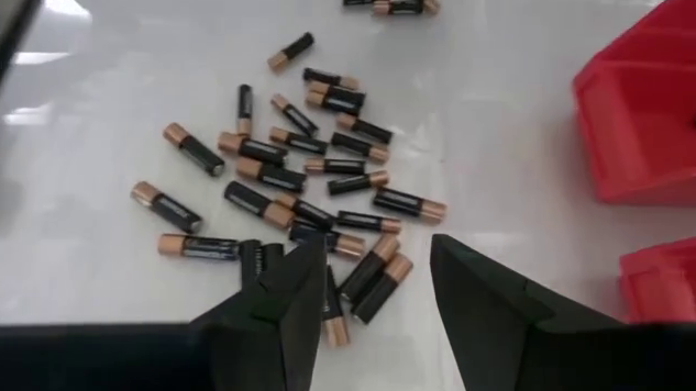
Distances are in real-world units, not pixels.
distance from the spot at <351, 257> to the spot at <312, 95> is roughly 0.127 m
The depth at the spot at <58, 260> is 0.224 m.
Seen from the camera, the spot at <641, 223> lies at a depth of 0.257 m.
From the lens, the spot at <154, 110> is about 0.267 m away.
The estimated depth of the spot at <351, 257> from the camera is 0.230 m.
